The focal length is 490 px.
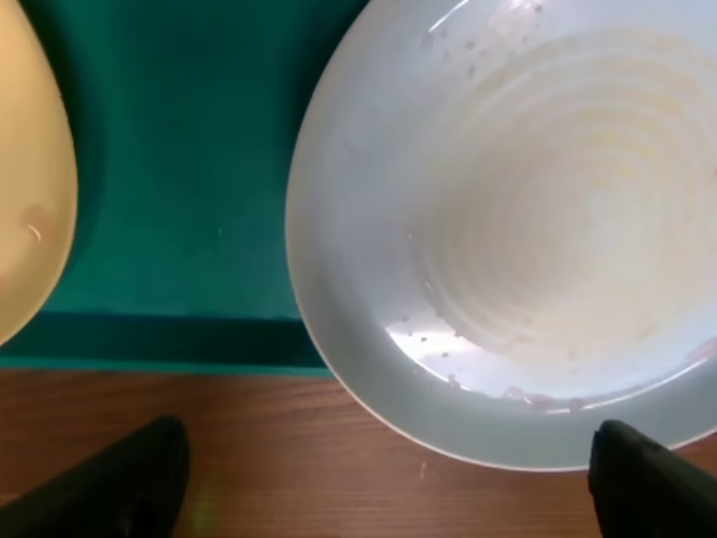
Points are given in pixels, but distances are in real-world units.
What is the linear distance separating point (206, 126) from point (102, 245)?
2.27 inches

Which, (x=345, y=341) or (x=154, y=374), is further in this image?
(x=154, y=374)

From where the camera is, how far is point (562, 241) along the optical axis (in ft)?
0.53

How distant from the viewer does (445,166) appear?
0.15 meters

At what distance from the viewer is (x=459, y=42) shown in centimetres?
12.8

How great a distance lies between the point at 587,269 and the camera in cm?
16.5

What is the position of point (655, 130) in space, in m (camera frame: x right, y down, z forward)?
(0.090, -0.042, 0.140)

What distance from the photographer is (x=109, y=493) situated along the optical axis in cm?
7.2

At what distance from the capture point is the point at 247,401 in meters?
0.21

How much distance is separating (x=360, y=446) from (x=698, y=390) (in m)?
0.15

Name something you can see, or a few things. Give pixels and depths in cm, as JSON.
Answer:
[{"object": "desk", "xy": [284, 447], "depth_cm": 23.1}]

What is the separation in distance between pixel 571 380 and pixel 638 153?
0.09 meters

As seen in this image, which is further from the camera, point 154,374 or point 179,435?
point 154,374

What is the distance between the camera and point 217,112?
145 mm

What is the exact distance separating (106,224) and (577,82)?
0.502ft

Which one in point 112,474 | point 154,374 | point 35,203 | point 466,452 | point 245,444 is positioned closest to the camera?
point 112,474

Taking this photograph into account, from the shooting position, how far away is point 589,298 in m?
0.17

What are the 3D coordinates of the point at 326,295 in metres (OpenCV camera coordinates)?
(-0.010, 0.008, 0.156)
